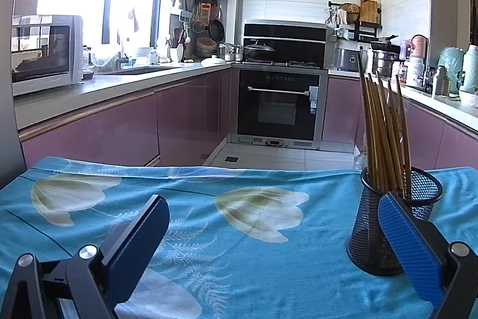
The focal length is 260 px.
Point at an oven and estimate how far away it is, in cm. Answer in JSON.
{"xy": [278, 103], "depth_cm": 248.5}
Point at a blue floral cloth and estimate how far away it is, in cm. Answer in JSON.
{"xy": [250, 300], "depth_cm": 19.5}
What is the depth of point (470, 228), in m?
0.279
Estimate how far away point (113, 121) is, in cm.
79.1
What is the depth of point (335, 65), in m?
2.682
